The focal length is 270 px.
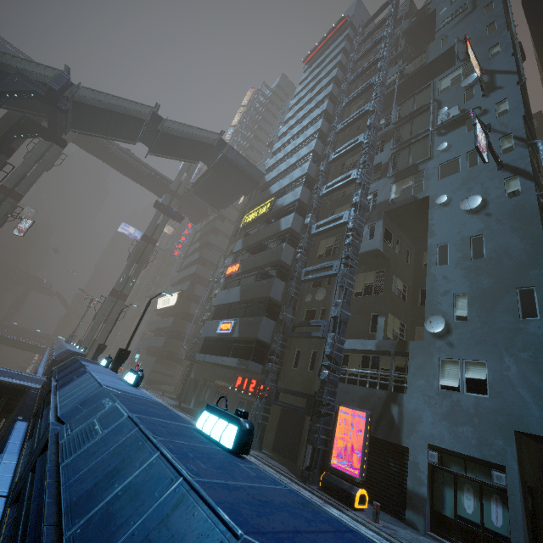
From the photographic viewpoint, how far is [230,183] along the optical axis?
1406 inches

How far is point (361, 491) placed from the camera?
33.4ft

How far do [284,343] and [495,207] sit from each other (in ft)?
44.0

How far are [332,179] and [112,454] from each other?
86.6ft

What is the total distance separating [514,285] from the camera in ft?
36.1

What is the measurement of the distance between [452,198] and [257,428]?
1703cm

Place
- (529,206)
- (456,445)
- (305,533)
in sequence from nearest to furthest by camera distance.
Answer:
(305,533), (456,445), (529,206)

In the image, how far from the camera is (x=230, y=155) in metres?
31.0

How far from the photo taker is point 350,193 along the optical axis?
2262cm

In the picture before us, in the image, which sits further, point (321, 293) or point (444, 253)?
point (321, 293)

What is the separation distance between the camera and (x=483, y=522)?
892 centimetres

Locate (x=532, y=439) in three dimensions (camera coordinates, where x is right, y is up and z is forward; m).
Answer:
(9.67, -6.24, 10.06)

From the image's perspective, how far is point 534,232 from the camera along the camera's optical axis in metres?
11.4

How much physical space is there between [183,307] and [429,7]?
45.4 m

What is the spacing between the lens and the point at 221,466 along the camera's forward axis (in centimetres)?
287

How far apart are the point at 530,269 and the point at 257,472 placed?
524 inches

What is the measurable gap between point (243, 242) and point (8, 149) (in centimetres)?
2199

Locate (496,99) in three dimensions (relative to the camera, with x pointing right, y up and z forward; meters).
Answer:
(13.21, 10.08, 15.92)

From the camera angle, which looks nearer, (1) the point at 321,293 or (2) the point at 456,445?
(2) the point at 456,445

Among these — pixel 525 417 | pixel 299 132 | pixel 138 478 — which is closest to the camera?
pixel 138 478

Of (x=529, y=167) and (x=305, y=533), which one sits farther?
(x=529, y=167)

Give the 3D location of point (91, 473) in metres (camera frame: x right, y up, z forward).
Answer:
(-2.01, -2.26, 3.03)

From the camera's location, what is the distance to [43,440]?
16.4 feet
